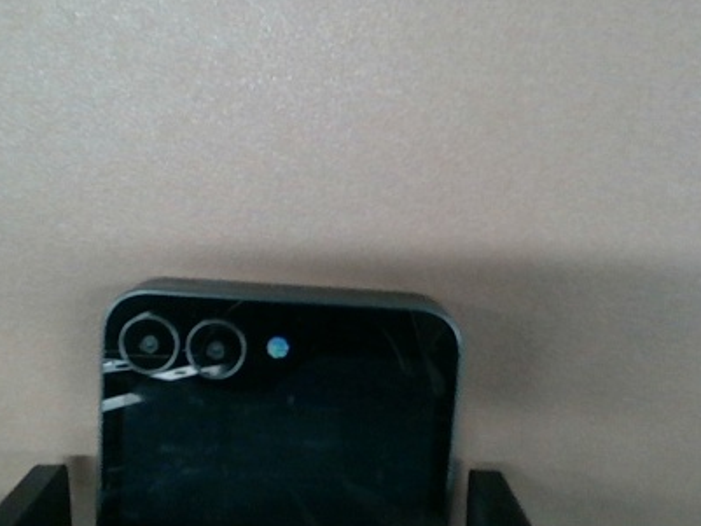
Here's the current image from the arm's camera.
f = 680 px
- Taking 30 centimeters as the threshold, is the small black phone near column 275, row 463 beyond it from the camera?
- no
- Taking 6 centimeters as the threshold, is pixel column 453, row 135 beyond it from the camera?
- yes
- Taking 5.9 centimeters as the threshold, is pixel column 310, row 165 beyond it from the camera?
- yes
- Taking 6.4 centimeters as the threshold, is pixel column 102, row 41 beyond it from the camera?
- yes
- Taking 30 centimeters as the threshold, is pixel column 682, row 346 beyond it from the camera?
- no
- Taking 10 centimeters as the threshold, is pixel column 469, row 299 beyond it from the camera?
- yes
